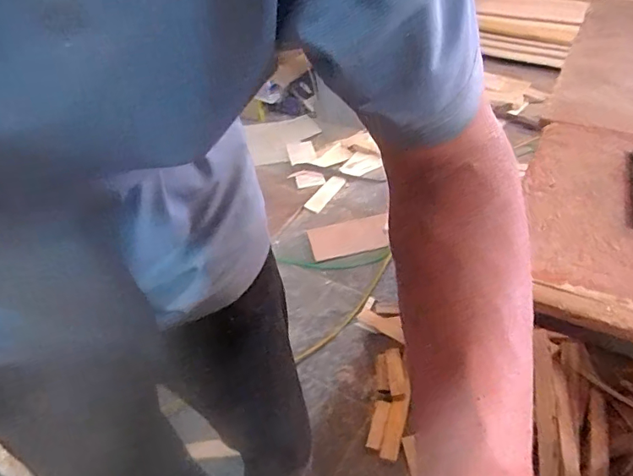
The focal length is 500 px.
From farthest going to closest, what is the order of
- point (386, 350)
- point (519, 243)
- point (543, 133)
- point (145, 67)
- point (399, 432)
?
point (386, 350) → point (399, 432) → point (543, 133) → point (519, 243) → point (145, 67)

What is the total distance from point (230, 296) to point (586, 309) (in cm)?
32.5

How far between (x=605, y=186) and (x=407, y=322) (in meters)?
0.30

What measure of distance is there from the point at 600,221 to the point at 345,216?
1312 mm

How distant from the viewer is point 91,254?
72.9 centimetres

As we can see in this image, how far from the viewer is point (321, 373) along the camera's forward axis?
4.062ft

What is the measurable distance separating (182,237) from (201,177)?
0.181ft

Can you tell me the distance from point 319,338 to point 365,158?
0.76 metres

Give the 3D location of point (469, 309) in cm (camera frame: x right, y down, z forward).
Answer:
(7.7, 3.6, 24.5)

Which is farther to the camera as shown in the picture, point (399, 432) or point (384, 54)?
point (399, 432)

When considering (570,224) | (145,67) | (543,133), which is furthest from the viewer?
(543,133)

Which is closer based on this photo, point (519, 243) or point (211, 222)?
point (519, 243)

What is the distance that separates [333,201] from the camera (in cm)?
175.4

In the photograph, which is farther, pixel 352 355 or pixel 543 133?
pixel 352 355

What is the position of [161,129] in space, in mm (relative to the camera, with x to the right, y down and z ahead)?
(-78, -55, 260)

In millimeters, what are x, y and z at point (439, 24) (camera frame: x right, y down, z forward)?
(58, -101, 233)

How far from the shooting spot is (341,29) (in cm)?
22.2

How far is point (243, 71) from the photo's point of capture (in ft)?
0.78

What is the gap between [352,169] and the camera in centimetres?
186.3

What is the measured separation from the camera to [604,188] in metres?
0.45

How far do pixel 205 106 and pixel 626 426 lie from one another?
1085mm

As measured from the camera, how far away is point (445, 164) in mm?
277

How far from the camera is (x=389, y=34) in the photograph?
0.23m
